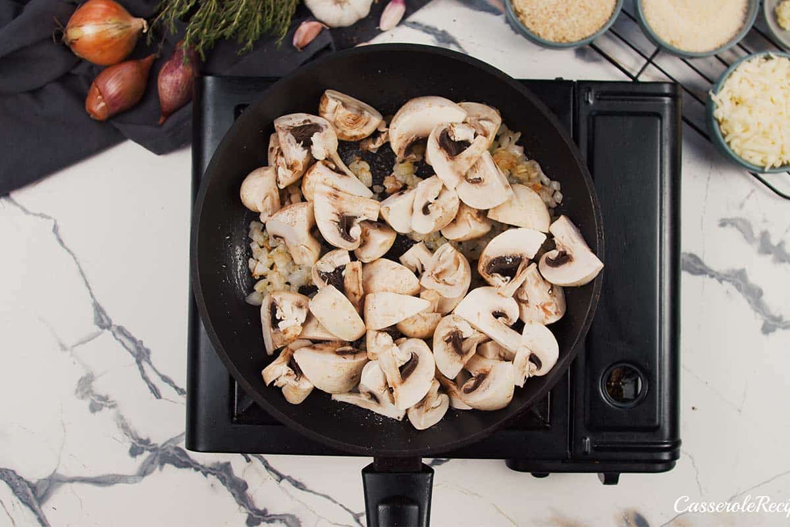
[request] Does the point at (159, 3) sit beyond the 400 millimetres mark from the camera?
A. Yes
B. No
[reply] A
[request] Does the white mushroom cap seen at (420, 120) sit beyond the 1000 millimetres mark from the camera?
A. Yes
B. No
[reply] B
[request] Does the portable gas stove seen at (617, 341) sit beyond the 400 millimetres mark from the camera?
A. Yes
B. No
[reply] A
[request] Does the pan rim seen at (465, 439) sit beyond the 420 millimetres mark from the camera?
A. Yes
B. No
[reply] A
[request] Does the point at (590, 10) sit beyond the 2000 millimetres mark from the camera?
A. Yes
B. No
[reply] B
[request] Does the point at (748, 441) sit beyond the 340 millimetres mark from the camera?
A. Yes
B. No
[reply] A
